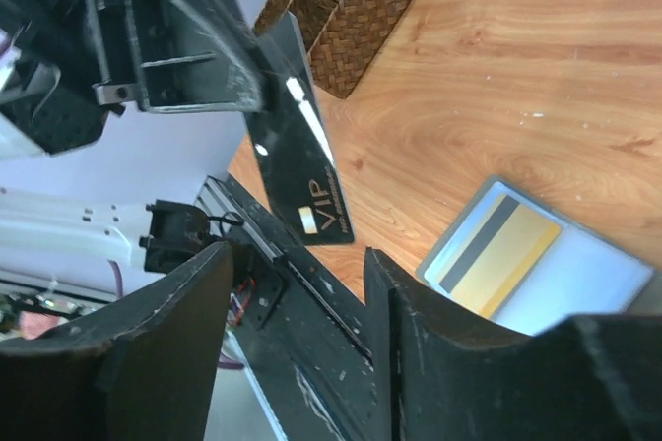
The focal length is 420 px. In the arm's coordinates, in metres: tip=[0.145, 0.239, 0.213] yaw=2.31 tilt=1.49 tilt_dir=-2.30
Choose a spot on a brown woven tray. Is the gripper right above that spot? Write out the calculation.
Brown woven tray: at (347, 3)
Going straight down, the gripper lands at: (554, 346)
Gap right in the picture ≈ -0.087 m
Gap up in the picture ≈ 0.387 m
Picture right, in the arm's axes = (cos(yaw), sin(yaw)) = (cos(2.31), sin(2.31)) = (-0.674, 0.739)
Picture up, in the arm's axes = (-sin(yaw), cos(yaw)) = (-0.739, -0.674)
Move = gap right × picture right + gap up × picture up = -0.087 × (-0.674, 0.739) + 0.387 × (-0.739, -0.674) = (-0.227, -0.325) m
Target = tip + move = (0.145, 0.239) + (-0.227, -0.325) = (-0.082, -0.086) m
Length of the move = √((-0.227)² + (-0.325)²) = 0.396 m
Lined up (within 0.02 m)? 0.396 ≥ 0.02, so no
